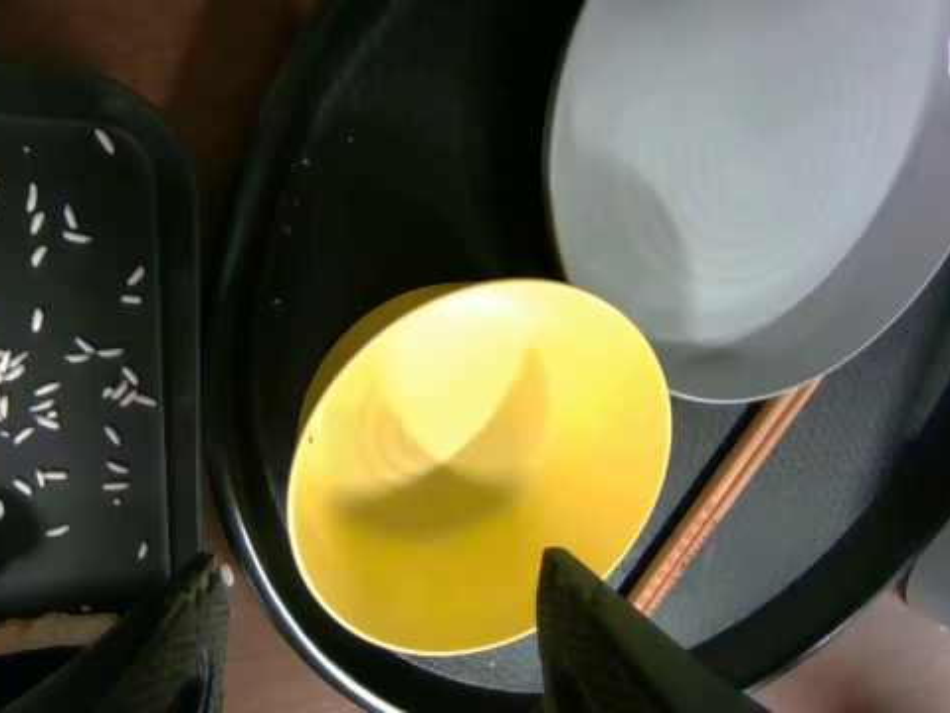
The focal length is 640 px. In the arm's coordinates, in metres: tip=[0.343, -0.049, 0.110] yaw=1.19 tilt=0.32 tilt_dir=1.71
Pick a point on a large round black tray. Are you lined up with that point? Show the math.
Large round black tray: pixel (388, 206)
Where the gripper would land: (277, 357)
Error right in the image ≈ 0.037 m
Error up in the image ≈ 0.046 m
Image right, in the arm's axes = (cos(yaw), sin(yaw)) = (cos(1.19), sin(1.19)) = (0.372, 0.928)
Image up, in the arm's axes = (-sin(yaw), cos(yaw)) = (-0.928, 0.372)
Move = error right × image right + error up × image up = 0.037 × (0.372, 0.928) + 0.046 × (-0.928, 0.372) = (-0.029, 0.051) m
New position = tip + move = (0.343, -0.049) + (-0.029, 0.051) = (0.314, 0.002) m
Length of the move = √((-0.029)² + 0.051²) = 0.059 m
Lined up (within 0.02 m)? 0.059 ≥ 0.02, so no
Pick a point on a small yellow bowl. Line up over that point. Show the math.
Small yellow bowl: pixel (479, 456)
Where the gripper would land: (277, 357)
Error right in the image ≈ 0.071 m
Error up in the image ≈ -0.042 m
Image right, in the arm's axes = (cos(yaw), sin(yaw)) = (cos(1.19), sin(1.19)) = (0.372, 0.928)
Image up, in the arm's axes = (-sin(yaw), cos(yaw)) = (-0.928, 0.372)
Move = error right × image right + error up × image up = 0.071 × (0.372, 0.928) + (-0.042) × (-0.928, 0.372) = (0.065, 0.050) m
New position = tip + move = (0.343, -0.049) + (0.065, 0.050) = (0.408, 0.001) m
Length of the move = √(0.065² + 0.050²) = 0.082 m
Lined up before the move (within 0.02 m)? 0.082 ≥ 0.02, so no
